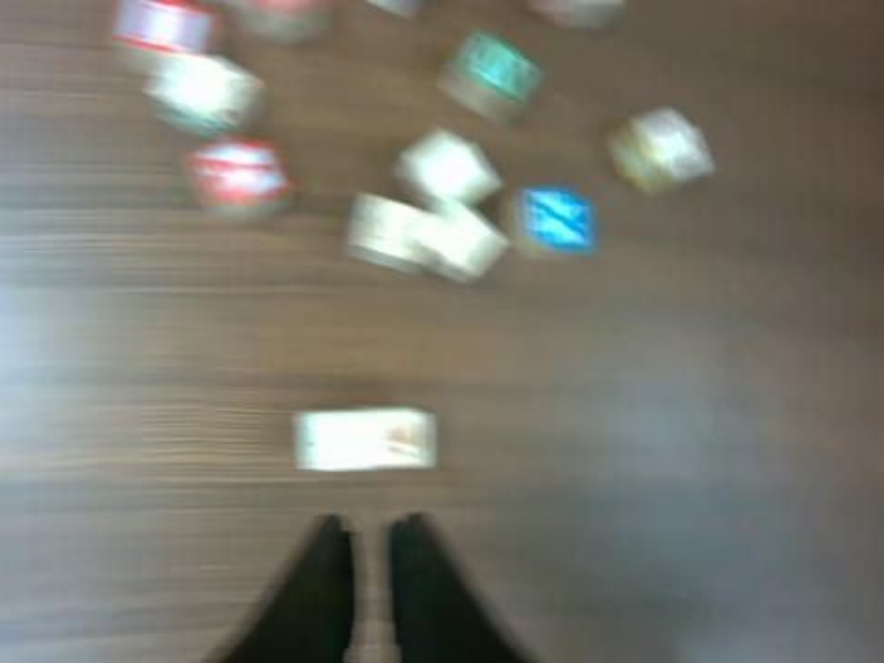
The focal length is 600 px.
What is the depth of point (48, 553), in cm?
31.3
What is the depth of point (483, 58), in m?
0.351
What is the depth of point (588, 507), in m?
0.369
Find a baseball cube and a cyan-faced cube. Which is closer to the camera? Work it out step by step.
Baseball cube: at (380, 439), depth ≈ 31.5 cm
Cyan-faced cube: at (490, 80), depth ≈ 35.2 cm
Compare the depths: 31.5 < 35.2
Closer: baseball cube
